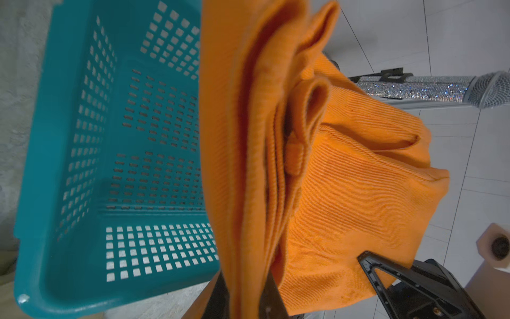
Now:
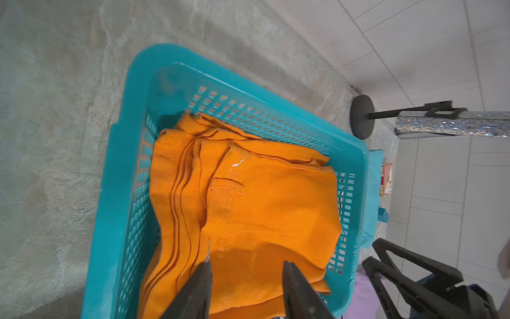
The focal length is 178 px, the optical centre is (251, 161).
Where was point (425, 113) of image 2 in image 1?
[379, 78]
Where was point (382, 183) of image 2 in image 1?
hidden
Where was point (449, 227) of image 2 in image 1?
hidden
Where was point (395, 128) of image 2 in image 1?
hidden
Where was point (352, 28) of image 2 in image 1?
out of view
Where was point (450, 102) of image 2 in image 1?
[402, 69]
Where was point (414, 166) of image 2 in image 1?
hidden
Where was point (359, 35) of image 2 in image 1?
out of view
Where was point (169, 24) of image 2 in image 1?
out of view
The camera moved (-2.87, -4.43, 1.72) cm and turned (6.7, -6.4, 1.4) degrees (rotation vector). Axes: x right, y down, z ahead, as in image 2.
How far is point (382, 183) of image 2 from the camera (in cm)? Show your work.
Match in image 1: hidden, so can't triangulate
Depth by eye ≈ 57.2 cm
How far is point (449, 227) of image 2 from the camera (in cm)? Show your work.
Match in image 1: hidden, so can't triangulate
Depth by eye ≈ 56.5 cm
